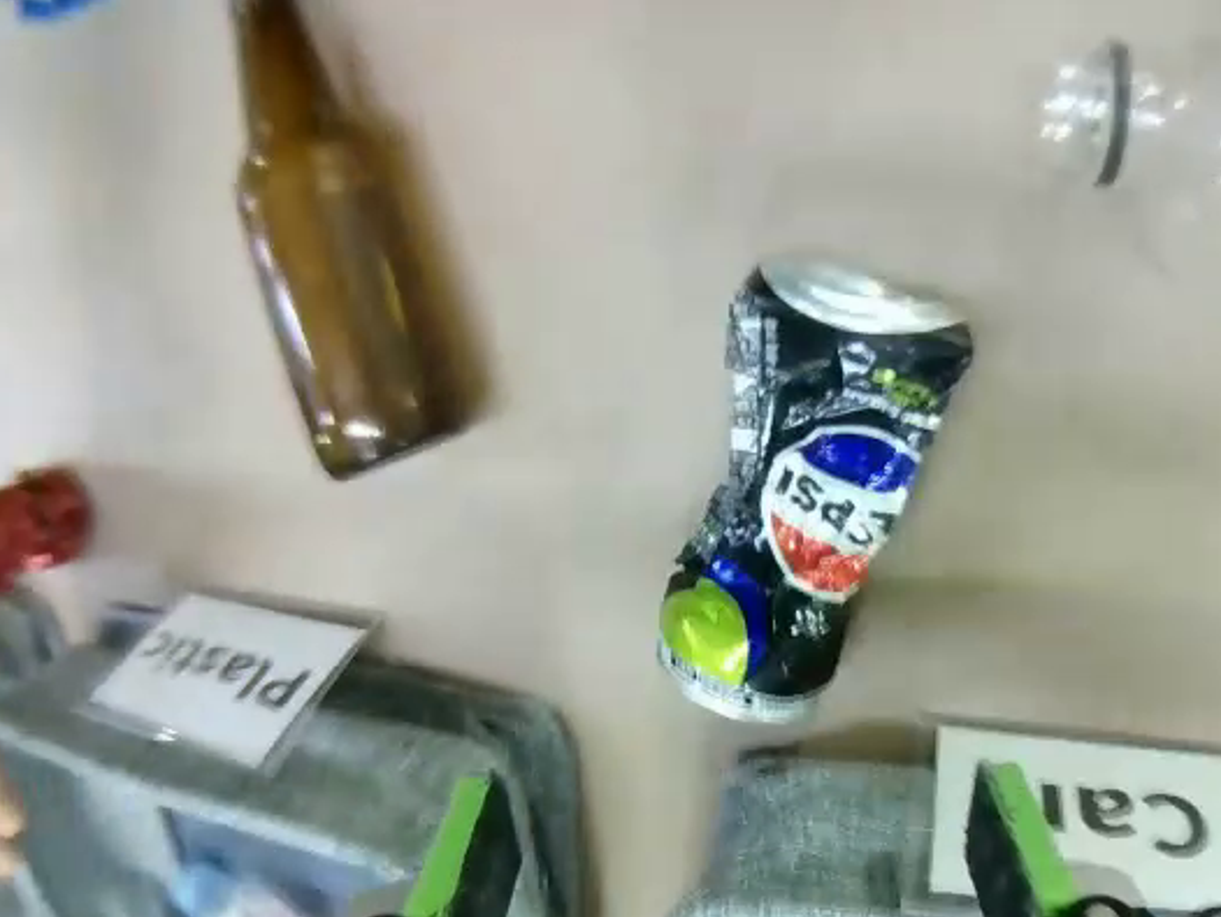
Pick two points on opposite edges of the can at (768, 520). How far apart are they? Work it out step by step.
Physical size ≈ 12.6 cm
Opposite edges: (691, 698), (874, 279)
Size in pixels = sqrt((874 - 691)^2 + (698 - 279)^2) = 457 px
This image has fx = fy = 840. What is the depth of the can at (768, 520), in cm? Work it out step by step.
Distance from the camera = focal length * physical size / size in pixels = 840 * 12.6 / 457 = 23.2 cm
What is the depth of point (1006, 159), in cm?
22.7
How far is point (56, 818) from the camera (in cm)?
33.3
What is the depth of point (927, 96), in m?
0.226
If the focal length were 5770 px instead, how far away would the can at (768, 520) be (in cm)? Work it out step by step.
Distance from the camera = focal length * physical size / size in pixels = 5770 * 12.6 / 457 = 159.1 cm
